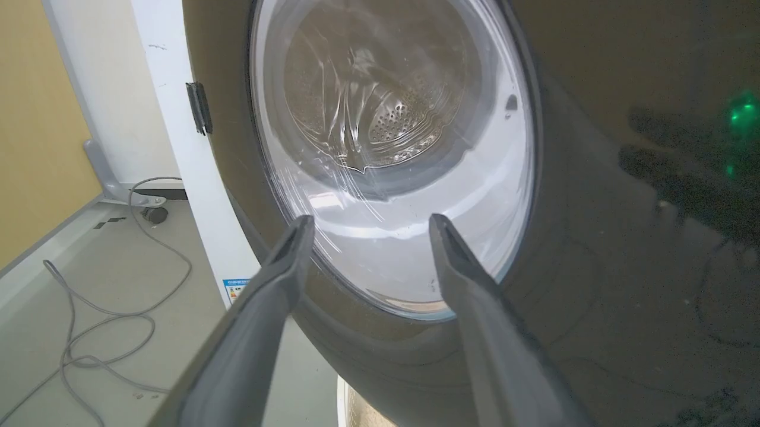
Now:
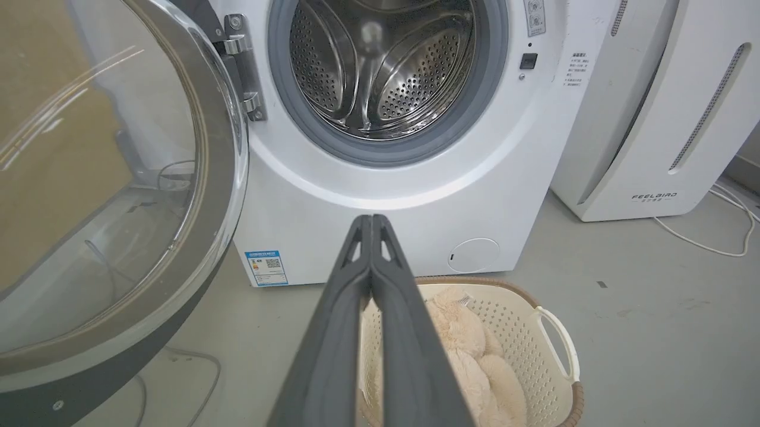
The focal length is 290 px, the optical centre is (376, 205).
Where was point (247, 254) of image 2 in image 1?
[225, 281]
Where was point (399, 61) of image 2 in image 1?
[390, 89]
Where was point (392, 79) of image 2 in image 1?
[383, 105]
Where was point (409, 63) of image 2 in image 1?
[399, 90]
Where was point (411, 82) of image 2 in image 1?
[399, 109]
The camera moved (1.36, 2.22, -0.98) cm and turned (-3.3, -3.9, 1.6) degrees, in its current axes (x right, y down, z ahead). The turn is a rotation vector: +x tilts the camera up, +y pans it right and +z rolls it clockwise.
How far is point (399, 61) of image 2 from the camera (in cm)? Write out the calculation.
Match in image 1: (390, 89)
Lens distortion: small
With the camera's turn undone = (390, 89) rotated by (3.3, 3.9, -1.6) degrees = (407, 68)
Shift in x = 407 - 399 = 8 px, too small to triangulate
Depth by eye ≈ 74.9 cm
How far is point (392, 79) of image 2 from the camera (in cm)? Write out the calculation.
Match in image 1: (383, 105)
Lens distortion: small
With the camera's turn undone = (383, 105) rotated by (3.3, 3.9, -1.6) degrees = (400, 85)
Shift in x = 400 - 392 = 8 px, too small to triangulate
Depth by eye ≈ 77.0 cm
